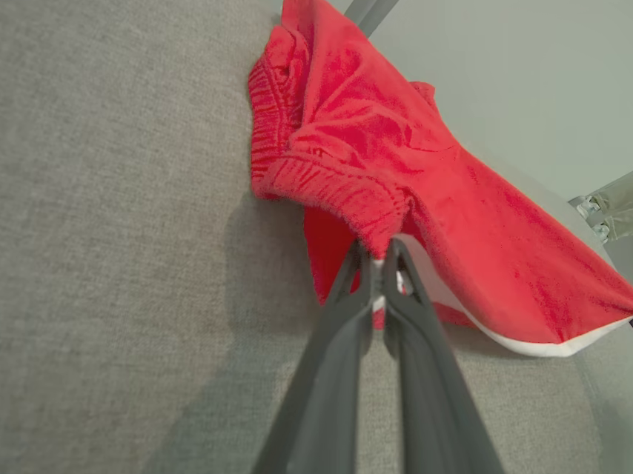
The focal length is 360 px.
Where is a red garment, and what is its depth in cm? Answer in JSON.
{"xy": [357, 154], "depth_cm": 18.4}
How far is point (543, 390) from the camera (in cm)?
23.8
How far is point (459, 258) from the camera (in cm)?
21.8
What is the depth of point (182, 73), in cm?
17.0
